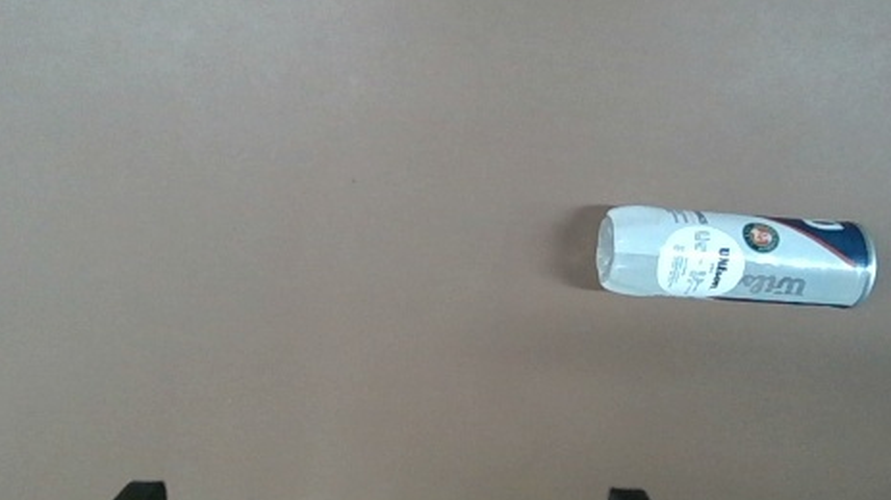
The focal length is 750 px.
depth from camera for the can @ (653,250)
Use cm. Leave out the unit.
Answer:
59.5
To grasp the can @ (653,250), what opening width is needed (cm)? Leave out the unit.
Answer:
6.8
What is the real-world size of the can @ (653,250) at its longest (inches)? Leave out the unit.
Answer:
8.7
